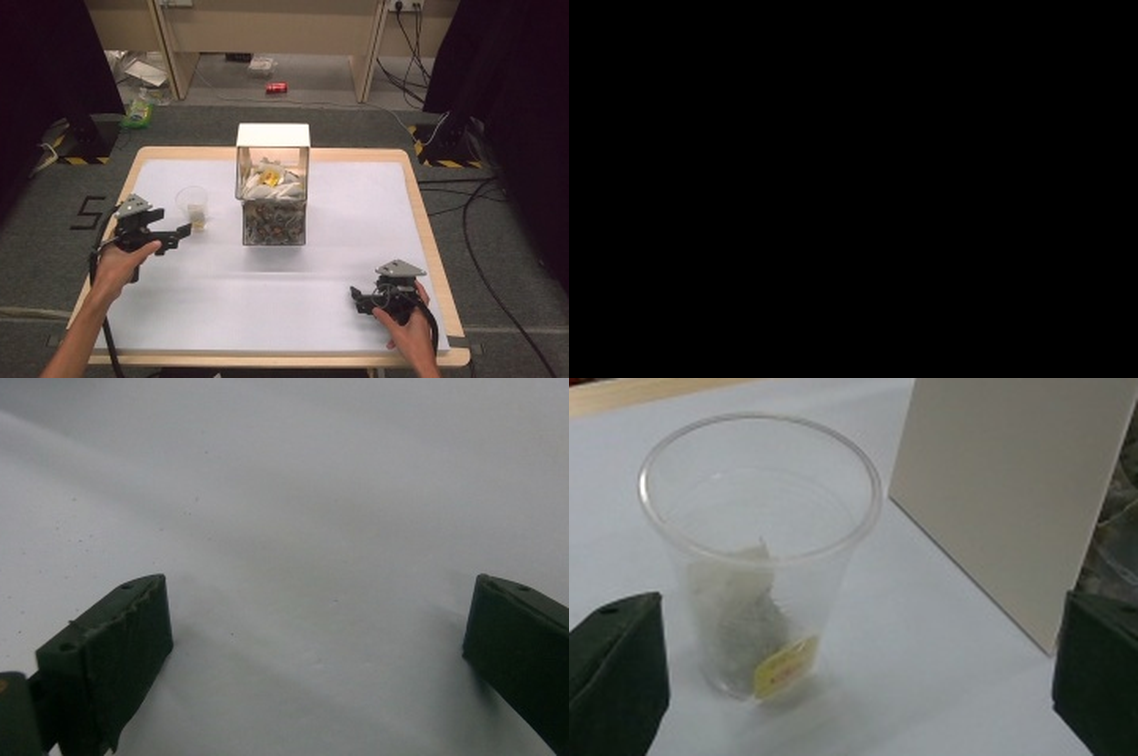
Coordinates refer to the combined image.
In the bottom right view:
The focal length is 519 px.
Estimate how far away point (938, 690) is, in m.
0.221
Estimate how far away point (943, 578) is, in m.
0.263
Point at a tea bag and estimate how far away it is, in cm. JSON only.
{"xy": [736, 623], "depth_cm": 16.0}
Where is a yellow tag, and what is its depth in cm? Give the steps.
Location: (784, 664)
Edges: (755, 685), (815, 650)
Apparent size = sqrt((815 - 755)^2 + (685 - 650)^2) = 69 px
True size: about 2.6 cm
Depth = focal length * true size / apparent size = 519 * 2.6 / 69 = 19.6 cm
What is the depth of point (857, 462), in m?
0.165
